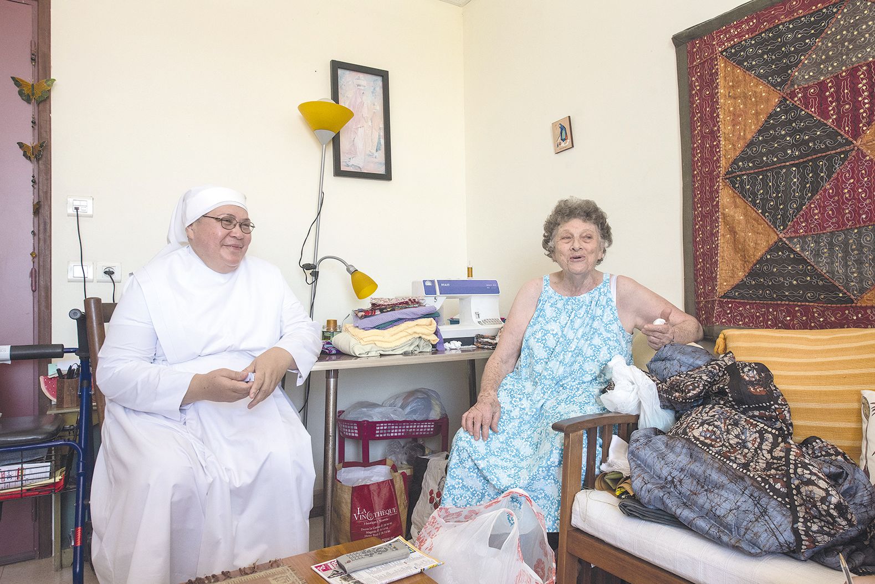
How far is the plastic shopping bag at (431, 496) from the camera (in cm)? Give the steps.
Opposite edges: (439, 452), (415, 539)
Actual size ≈ 36.9 cm
Apparent size = sqrt((439 - 415)^2 + (539 - 452)^2) = 90 px
Focal length ≈ 590 px
Depth = focal length * actual size / apparent size = 590 * 36.9 / 90 = 241.9 cm
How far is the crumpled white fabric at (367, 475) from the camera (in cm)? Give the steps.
Opposite edges: (336, 478), (391, 474)
Actual size ≈ 23.2 cm
Apparent size = sqrt((391 - 336)^2 + (478 - 474)^2) = 55 px
Depth = focal length * actual size / apparent size = 590 * 23.2 / 55 = 248.9 cm
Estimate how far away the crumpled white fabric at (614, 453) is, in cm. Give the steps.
Opposite edges: (615, 435), (615, 471)
Actual size ≈ 10.4 cm
Apparent size = 471 - 435 = 36 px
Depth = focal length * actual size / apparent size = 590 * 10.4 / 36 = 170.4 cm
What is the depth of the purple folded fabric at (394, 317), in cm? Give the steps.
Opposite edges: (352, 324), (436, 312)
Actual size ≈ 35.5 cm
Apparent size = sqrt((436 - 352)^2 + (324 - 312)^2) = 85 px
Depth = focal length * actual size / apparent size = 590 * 35.5 / 85 = 246.4 cm
